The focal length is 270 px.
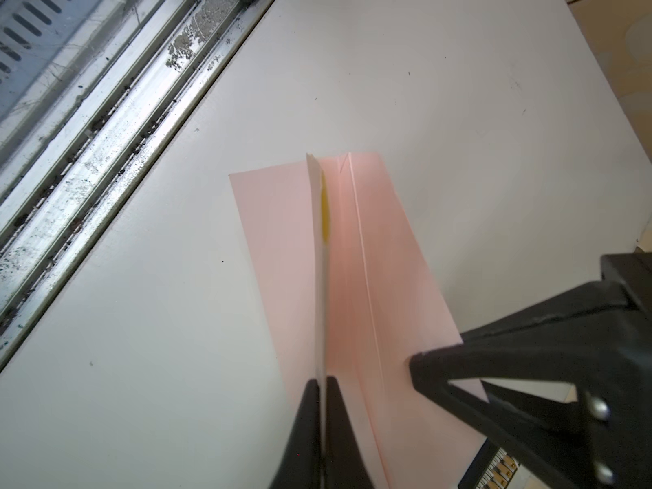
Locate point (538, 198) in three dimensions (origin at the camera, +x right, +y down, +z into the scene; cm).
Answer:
(31.9, -6.5, 42.3)

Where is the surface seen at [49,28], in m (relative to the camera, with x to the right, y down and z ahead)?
(-0.207, -0.150, 0.195)

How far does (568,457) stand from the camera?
0.10 meters

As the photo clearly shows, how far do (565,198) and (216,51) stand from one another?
528 mm

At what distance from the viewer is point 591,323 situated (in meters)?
0.09

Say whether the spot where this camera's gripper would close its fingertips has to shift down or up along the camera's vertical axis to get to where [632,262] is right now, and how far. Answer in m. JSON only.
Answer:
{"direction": "up", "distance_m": 0.044}

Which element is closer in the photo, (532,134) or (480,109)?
(480,109)

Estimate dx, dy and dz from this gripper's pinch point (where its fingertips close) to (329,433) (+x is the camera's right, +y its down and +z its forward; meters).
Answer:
(0.004, -0.005, -0.025)

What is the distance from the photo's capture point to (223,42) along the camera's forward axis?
243 millimetres

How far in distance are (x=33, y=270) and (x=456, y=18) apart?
49.3 centimetres

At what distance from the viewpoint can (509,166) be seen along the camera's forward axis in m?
0.39

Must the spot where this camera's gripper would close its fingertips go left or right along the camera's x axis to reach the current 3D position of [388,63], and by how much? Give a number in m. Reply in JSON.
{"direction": "right", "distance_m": 0.072}

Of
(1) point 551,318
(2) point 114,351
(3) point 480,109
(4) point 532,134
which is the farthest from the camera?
(4) point 532,134

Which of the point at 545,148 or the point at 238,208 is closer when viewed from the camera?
the point at 238,208

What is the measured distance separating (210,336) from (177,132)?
7.10 inches

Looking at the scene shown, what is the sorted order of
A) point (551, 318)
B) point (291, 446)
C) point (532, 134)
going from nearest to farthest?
1. point (291, 446)
2. point (551, 318)
3. point (532, 134)

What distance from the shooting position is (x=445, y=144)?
34.8cm

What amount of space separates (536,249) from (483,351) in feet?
1.37

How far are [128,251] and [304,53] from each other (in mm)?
240

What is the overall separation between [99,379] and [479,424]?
0.29 m

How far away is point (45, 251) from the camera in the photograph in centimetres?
20.9

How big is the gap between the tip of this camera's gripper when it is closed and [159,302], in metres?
0.21

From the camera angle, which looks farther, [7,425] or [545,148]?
[545,148]

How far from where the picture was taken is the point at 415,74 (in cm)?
32.2

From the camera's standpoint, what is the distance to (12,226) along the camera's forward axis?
0.20m

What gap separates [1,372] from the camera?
20.9 centimetres

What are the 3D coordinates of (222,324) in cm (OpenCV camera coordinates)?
(-10.3, 7.4, 26.9)
